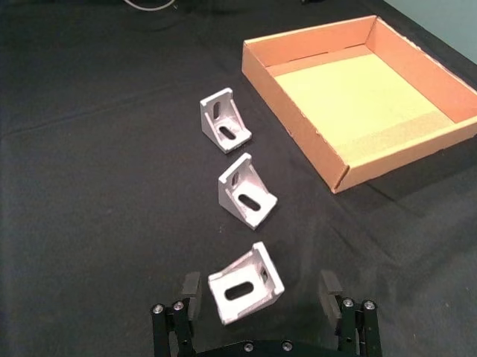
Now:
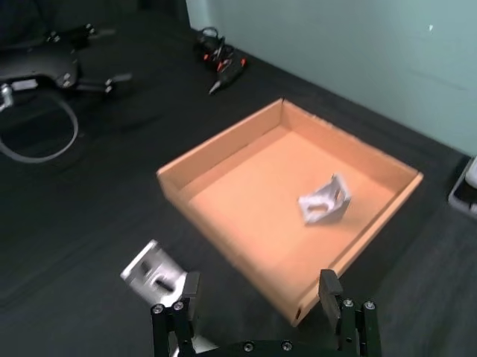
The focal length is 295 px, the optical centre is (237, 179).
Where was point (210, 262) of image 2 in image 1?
[271, 129]
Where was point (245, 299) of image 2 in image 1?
[294, 163]
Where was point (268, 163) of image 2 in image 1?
[344, 72]
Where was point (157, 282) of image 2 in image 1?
[223, 128]
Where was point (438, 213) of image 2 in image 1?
out of view
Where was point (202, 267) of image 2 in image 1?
[262, 131]
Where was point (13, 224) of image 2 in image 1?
[110, 58]
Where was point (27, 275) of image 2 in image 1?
[116, 96]
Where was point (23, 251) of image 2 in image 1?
[116, 79]
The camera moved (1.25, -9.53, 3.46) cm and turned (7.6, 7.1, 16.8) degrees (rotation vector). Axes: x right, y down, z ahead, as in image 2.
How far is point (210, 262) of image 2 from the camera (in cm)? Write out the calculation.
Match in image 1: (271, 129)
Lens distortion: small
Corrected for the turn = (271, 129) rotated by (-7.6, -7.1, -16.8) degrees = (225, 166)
Parallax in y = 166 - 262 = -96 px
Pixels from centre = 166 - 179 = -13 px
Depth = (focal length * move down - pixels from centre * move ahead) / parallax = (295 * (-9.53) - (-13) * 3.46) / (-96) = (-2811.35 - (-44.98)) / (-96) = -2766.37 / (-96) = 28.8 cm
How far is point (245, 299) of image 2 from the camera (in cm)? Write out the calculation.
Match in image 1: (294, 163)
Lens distortion: small
Corrected for the turn = (294, 163) rotated by (-7.6, -7.1, -16.8) degrees = (256, 191)
Parallax in y = 191 - 299 = -108 px
Pixels from centre = 191 - 179 = 12 px
Depth = (focal length * move down - pixels from centre * move ahead) / parallax = (295 * (-9.53) - 12 * 3.46) / (-108) = (-2811.35 - 41.52) / (-108) = -2852.87 / (-108) = 26.4 cm
